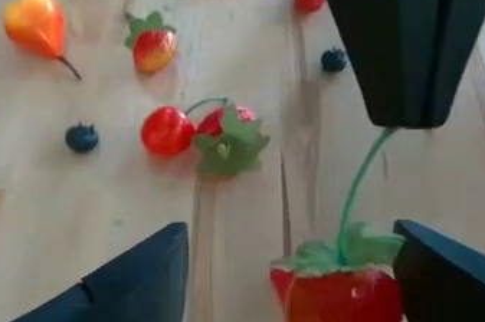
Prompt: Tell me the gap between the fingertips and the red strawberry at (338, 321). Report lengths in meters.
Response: 0.025

